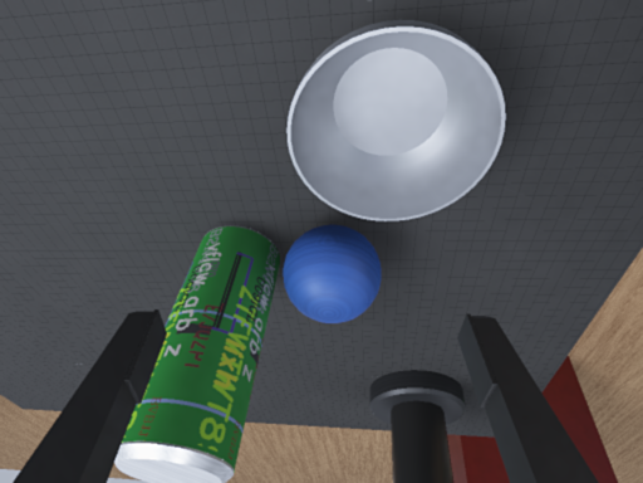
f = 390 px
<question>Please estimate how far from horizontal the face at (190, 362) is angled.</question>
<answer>90 degrees</answer>
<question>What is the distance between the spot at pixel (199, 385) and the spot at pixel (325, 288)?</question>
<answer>7 centimetres</answer>
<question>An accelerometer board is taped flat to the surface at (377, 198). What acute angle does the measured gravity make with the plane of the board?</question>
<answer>18 degrees</answer>
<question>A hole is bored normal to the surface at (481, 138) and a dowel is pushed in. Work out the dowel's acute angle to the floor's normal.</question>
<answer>73 degrees</answer>
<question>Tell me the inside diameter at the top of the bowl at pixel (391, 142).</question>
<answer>8 centimetres</answer>
